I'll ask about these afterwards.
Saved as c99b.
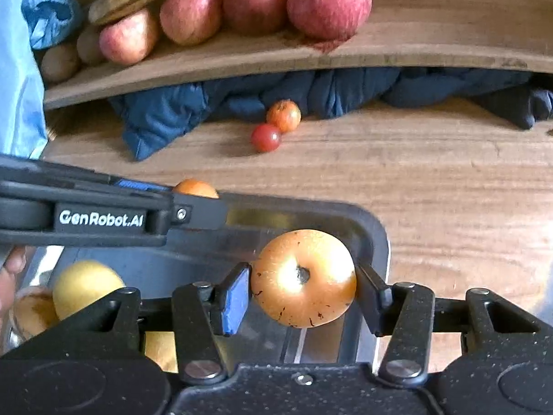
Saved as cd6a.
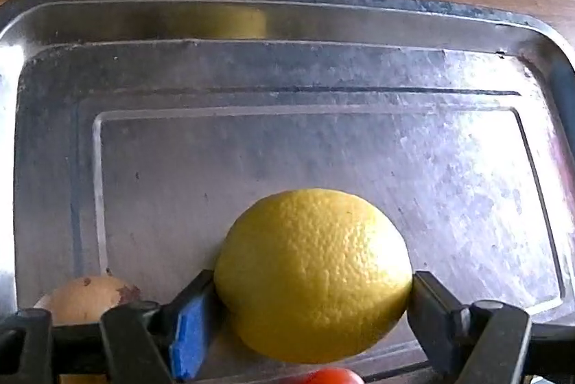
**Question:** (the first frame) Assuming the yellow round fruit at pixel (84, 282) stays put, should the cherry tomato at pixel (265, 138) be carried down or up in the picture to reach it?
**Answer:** down

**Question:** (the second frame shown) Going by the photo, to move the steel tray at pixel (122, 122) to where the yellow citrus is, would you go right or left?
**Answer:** right

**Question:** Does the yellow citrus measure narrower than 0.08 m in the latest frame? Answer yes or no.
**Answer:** yes

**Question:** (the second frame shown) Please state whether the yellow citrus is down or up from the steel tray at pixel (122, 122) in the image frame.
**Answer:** down

